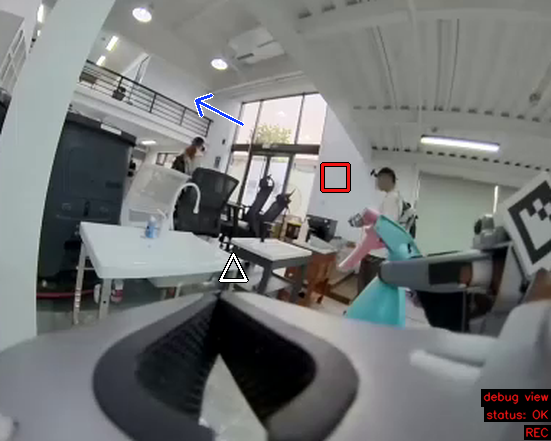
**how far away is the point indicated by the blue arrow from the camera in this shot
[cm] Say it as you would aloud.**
six hundred fifty-one centimetres

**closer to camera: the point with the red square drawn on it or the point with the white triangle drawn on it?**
the point with the white triangle drawn on it

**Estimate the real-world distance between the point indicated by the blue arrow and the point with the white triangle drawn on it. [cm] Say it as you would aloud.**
seven hundred forty-three centimetres

